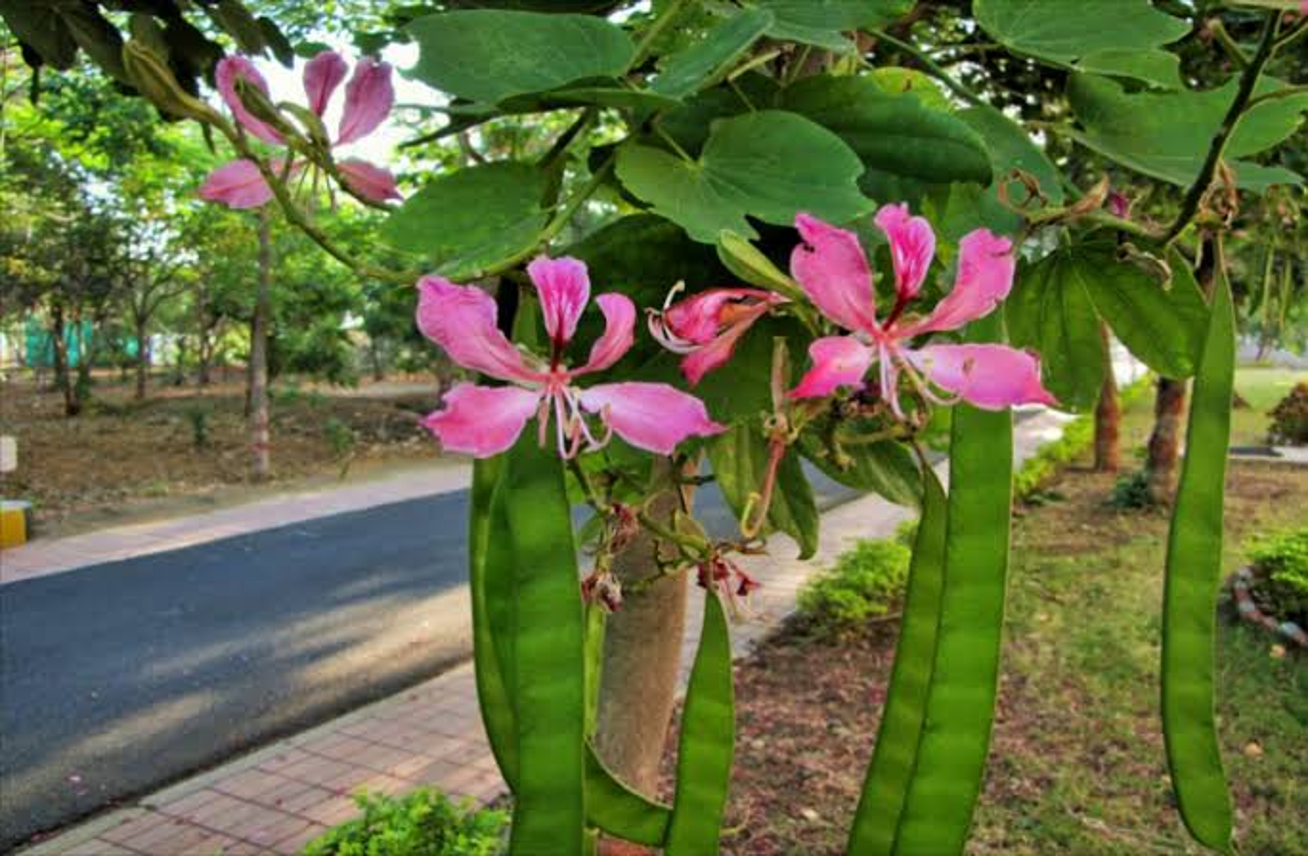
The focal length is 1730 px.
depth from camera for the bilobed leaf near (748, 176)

It's roughly 0.604 metres from the lens.

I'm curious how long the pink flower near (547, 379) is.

Roughly 0.098 metres at its longest.

